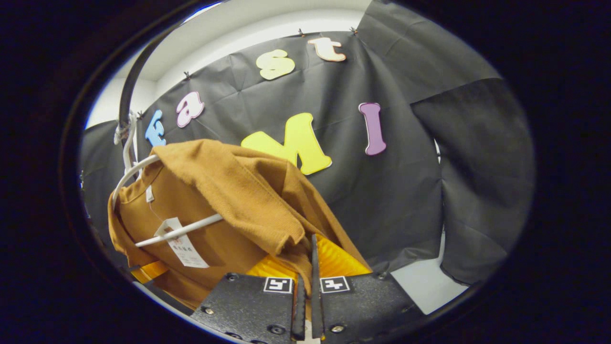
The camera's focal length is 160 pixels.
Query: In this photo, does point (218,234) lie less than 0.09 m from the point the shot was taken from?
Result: no
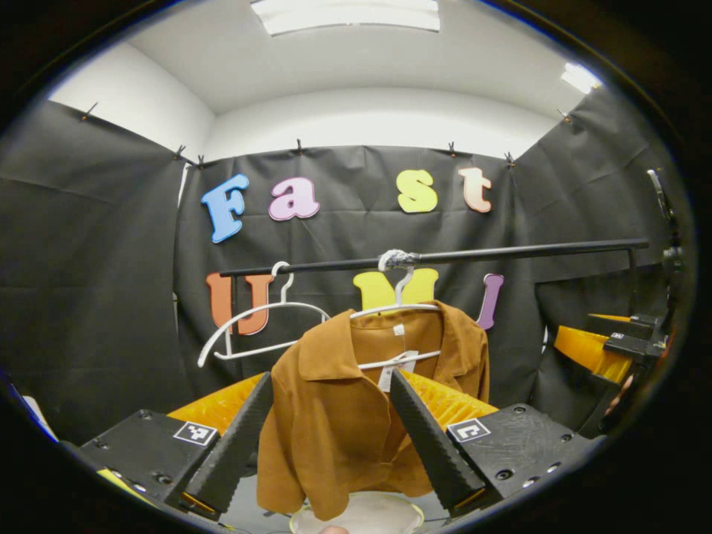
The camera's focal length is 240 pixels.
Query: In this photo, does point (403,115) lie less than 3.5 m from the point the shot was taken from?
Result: yes
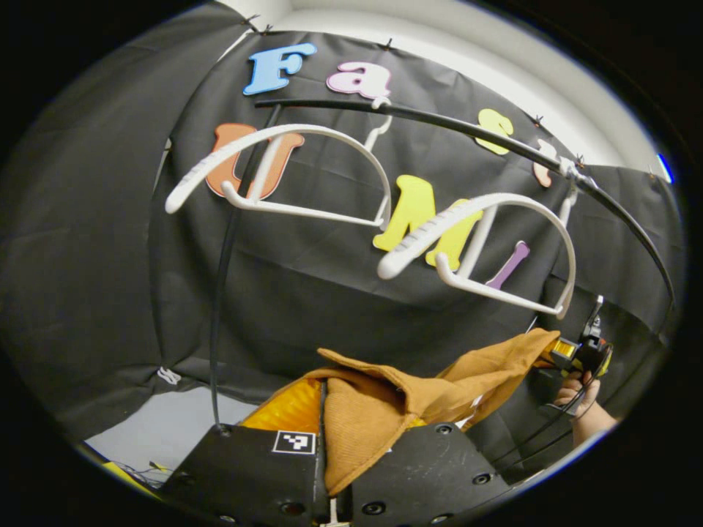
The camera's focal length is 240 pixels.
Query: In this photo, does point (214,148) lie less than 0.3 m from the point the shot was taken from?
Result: no
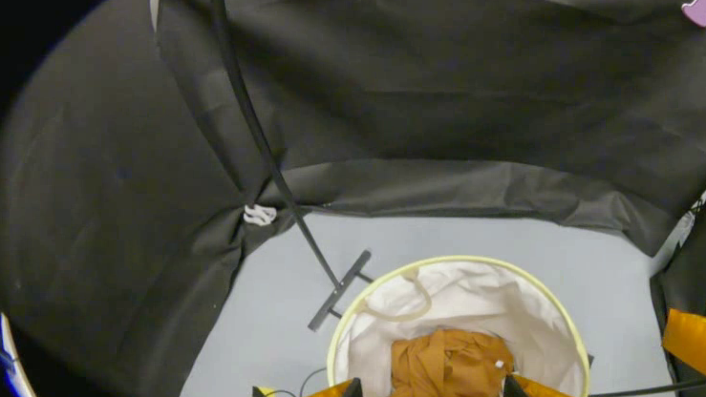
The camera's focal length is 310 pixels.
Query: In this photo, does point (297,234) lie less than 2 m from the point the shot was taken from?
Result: yes
